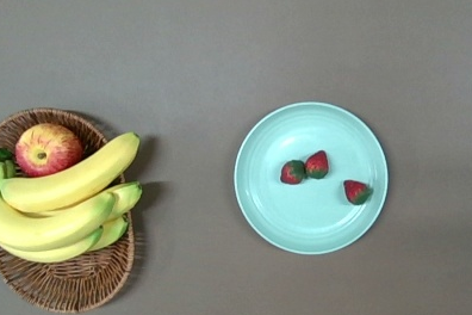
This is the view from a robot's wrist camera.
(1) Is more or less of the pale mint plate near (309,217) found on the photo's right half than on its left half?
Solution: more
(2) To tow the brown wicker basket near (84,283) toward the nearer side edge of the picture, do you pull it left?
Solution: yes
